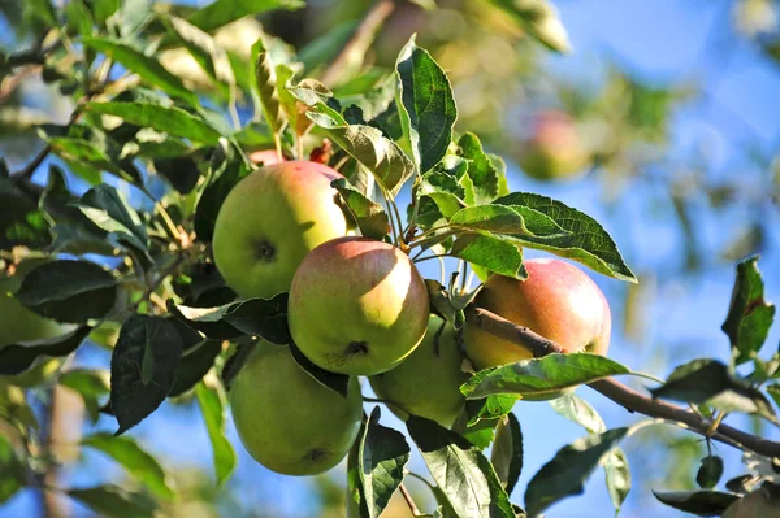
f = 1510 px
If I'm looking through this camera, how far away is the green leaf near [542, 375]? (Unit: millimeters) Reply in plain English. From where the picture was taken, the green leaf near [542, 375] is about 676 mm away.
If I'm looking through this camera, how far away is the ripe apple near [542, 312]? (Unit: millimeters) Reply in plain English. From where the picture was taken, the ripe apple near [542, 312] is about 766 mm away.
If I'm looking through this camera, how far away is the spot at [116, 204]? (Unit: millimeters) Reply in plain English. From where the picture was taken, the spot at [116, 204] is about 857 mm away.
If I'm looking through this camera, how far away is the spot at [170, 234]? (Unit: millimeters) Reply in plain English. From where the picture was taken, the spot at [170, 234] is about 919 mm away.
If I'm looking through this camera, how far away is the spot at [226, 155]? (Unit: millimeters) Reply in plain English. From where the picture was taken, the spot at [226, 155] is about 873 mm away.
If I'm looking through this camera, how far away is the spot at [165, 261]? (Unit: millimeters) Reply in plain English. From where the picture was taken, the spot at [165, 261] is about 880 mm away.
